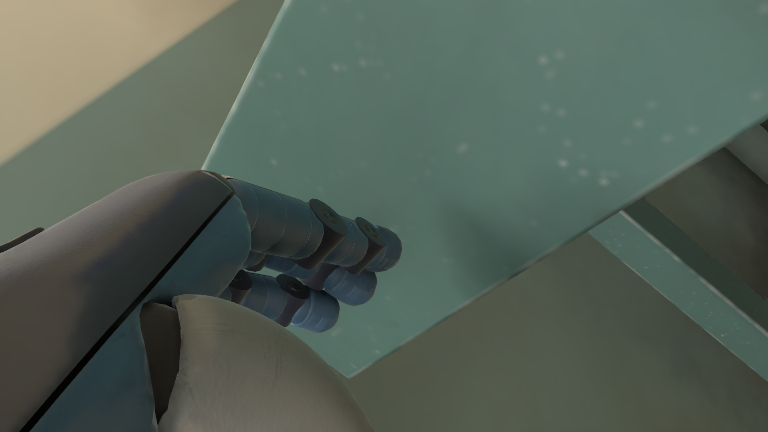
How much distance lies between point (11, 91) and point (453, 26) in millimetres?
429

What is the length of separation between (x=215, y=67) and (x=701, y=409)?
2.126 feet

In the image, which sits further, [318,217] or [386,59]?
[386,59]

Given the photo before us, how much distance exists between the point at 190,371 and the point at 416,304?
0.18 metres

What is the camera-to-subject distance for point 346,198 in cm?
22.5

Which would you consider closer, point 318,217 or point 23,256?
point 23,256

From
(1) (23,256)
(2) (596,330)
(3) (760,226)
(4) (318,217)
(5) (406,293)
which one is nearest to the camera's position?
(1) (23,256)

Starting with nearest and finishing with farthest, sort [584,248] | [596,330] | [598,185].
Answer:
[598,185], [596,330], [584,248]

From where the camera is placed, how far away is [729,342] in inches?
23.25

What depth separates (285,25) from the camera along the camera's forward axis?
0.610 feet

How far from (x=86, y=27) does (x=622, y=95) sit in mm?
507

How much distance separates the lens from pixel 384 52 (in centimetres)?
17.8

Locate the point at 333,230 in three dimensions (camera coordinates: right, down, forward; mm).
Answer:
(-13, 4, 150)

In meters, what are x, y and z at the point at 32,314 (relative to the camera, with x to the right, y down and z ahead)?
(-0.038, 0.011, 0.065)

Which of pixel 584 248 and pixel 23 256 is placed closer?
pixel 23 256

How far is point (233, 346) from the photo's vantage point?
7.8 centimetres

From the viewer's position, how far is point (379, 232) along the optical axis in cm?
17.8

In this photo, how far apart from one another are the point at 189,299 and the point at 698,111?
0.13 m

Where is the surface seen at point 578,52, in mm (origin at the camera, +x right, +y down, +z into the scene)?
(50, -42, 155)

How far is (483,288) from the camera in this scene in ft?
0.74

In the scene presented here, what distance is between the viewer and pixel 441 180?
0.659 ft

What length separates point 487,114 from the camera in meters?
0.18

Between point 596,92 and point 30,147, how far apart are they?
43.2 cm
